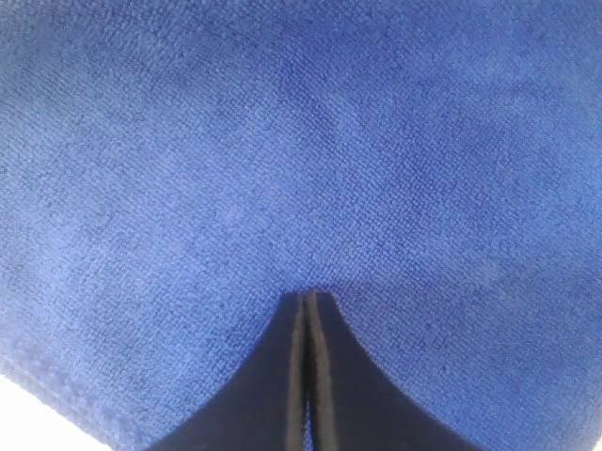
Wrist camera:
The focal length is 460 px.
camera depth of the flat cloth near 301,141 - 116 mm
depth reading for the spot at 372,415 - 67 mm
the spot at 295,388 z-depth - 76 mm
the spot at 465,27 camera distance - 119 mm
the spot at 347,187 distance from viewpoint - 117 mm
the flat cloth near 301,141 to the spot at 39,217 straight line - 65 mm
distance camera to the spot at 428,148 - 118 mm
